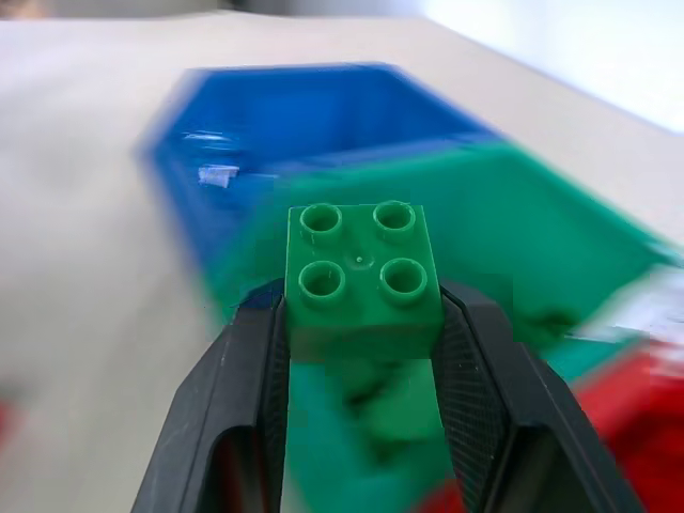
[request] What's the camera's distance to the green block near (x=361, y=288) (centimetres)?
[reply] 8.7 centimetres
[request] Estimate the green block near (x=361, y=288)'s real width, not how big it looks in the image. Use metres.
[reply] 0.031 metres
